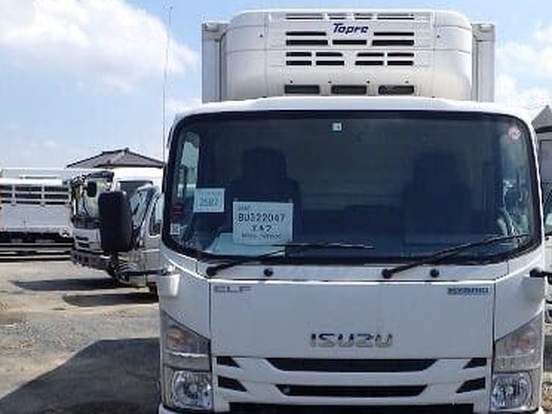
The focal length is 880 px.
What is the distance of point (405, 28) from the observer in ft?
19.1

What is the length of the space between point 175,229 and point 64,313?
31.3 ft

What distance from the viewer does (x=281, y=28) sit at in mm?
5893

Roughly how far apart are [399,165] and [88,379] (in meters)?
5.04

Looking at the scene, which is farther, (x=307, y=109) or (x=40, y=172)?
(x=40, y=172)

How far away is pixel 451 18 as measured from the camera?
5.86 metres

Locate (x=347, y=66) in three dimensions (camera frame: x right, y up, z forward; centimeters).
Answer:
(47, 92, 575)

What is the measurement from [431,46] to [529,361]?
2.22 metres

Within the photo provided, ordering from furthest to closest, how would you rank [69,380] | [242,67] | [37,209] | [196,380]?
[37,209] → [69,380] → [242,67] → [196,380]

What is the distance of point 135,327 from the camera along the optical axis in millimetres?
12450

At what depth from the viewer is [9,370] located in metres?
9.32

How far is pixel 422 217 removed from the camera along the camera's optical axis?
4789 millimetres

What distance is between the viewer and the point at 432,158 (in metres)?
4.89

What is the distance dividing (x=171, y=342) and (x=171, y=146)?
3.74ft

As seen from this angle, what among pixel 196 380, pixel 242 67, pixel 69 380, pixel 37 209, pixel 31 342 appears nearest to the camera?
pixel 196 380

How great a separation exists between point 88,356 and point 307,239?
5.95 m

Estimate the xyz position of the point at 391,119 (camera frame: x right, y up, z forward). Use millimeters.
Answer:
(651, 496, 4970)

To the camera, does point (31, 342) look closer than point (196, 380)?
No

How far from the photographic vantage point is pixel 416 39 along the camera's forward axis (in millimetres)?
5777

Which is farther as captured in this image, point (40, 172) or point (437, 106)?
point (40, 172)

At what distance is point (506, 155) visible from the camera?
16.1 ft

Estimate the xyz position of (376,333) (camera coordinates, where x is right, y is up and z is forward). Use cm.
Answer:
(51, -64, 448)

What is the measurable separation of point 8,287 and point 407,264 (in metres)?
15.2
